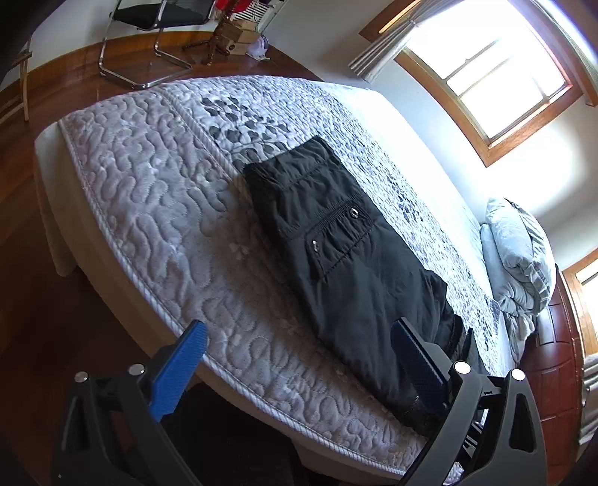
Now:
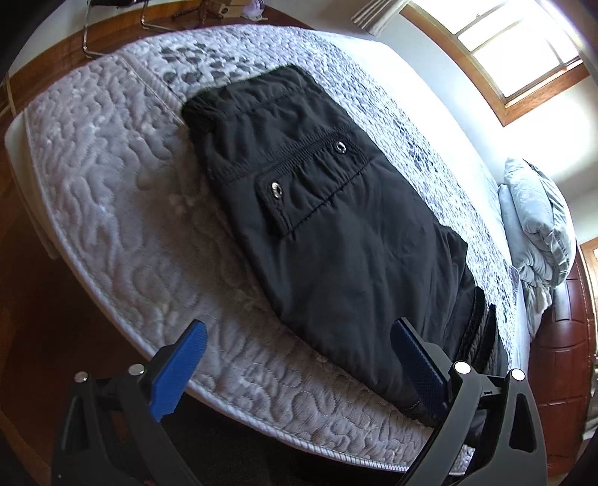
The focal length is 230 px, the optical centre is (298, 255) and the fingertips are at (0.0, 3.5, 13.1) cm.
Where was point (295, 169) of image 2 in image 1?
[324, 230]
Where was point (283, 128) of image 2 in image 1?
[316, 197]
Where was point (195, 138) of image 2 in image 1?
[259, 201]
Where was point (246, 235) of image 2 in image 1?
[300, 278]
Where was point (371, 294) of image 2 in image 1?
[375, 322]
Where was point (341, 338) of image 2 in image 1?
[356, 352]
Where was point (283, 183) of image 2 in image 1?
[318, 241]
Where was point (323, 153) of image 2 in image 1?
[343, 218]
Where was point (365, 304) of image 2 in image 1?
[371, 329]
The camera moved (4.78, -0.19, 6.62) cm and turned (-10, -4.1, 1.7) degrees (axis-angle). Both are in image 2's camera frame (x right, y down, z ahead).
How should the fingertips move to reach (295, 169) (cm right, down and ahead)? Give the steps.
Same point in image 1: (324, 230)
Lens distortion: small
With the camera's turn undone = (324, 230) rotated by (10, 4.1, -1.7) degrees = (341, 187)
Parallax in x = 341 - 295 = 46 px
Pixels from centre = 341 - 298 = 43 px
Depth = (focal length * move right - pixels from centre * move ahead) / parallax = (230 * 4.78 - 43 * 6.62) / 46 = (1099.4 - 284.66) / 46 = 814.74 / 46 = 17.7 cm
Right of the camera ≈ -0.3 cm
Down from the camera ≈ -7.0 cm
From the fingertips = (right, down, depth) - fingertips = (-0.3, -7.0, 17.7) - (0.0, 3.5, 13.1) = (-0.3, -10.5, 4.6) cm
Would closing now pinch that exact spot? no
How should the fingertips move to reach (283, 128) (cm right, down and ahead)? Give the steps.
Same point in image 1: (316, 197)
Lens distortion: large, but it has little effect on this depth
With the camera's turn undone = (316, 197) rotated by (10, 4.1, -1.7) degrees = (332, 150)
Parallax in x = 332 - 283 = 49 px
Pixels from centre = 332 - 298 = 34 px
Depth = (focal length * move right - pixels from centre * move ahead) / parallax = (230 * 4.78 - 34 * 6.62) / 49 = (1099.4 - 225.08) / 49 = 874.32 / 49 = 17.8 cm
Right of the camera ≈ -1.3 cm
Down from the camera ≈ -11.1 cm
From the fingertips = (right, down, depth) - fingertips = (-1.3, -11.1, 17.8) - (0.0, 3.5, 13.1) = (-1.3, -14.6, 4.7) cm
Would closing now pinch that exact spot? no
